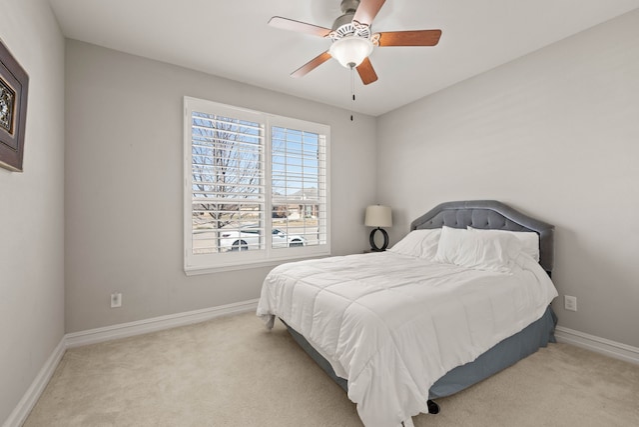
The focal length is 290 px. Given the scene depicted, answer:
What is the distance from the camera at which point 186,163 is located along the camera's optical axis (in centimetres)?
304

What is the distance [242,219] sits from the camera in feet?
11.1

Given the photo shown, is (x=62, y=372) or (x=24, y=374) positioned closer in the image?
(x=24, y=374)

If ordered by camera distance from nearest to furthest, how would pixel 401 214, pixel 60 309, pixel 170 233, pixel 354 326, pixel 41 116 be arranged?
pixel 354 326, pixel 41 116, pixel 60 309, pixel 170 233, pixel 401 214

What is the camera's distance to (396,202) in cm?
430

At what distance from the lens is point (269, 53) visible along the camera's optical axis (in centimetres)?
283

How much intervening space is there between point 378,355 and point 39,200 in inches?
94.0

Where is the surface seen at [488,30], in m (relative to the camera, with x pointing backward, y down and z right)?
(-2.47, -1.57, 1.45)

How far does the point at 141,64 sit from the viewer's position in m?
2.86

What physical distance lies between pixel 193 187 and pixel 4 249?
1.71 m

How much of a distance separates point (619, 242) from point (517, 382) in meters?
1.46

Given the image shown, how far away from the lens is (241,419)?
1618mm

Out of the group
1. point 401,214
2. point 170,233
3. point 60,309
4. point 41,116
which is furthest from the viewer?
point 401,214

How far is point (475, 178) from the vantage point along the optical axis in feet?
10.9

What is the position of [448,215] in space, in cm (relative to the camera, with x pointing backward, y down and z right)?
(-348, 2, 156)

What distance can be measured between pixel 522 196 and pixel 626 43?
54.6 inches

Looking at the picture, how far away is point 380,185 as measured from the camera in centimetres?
459

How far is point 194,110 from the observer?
3104 mm

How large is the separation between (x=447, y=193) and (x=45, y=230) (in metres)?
3.92

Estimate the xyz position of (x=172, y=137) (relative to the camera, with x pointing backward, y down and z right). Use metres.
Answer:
(-3.00, -0.79, -1.54)

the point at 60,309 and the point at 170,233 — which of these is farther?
the point at 170,233

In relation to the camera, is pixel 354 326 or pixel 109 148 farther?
pixel 109 148

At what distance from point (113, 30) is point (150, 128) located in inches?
32.8
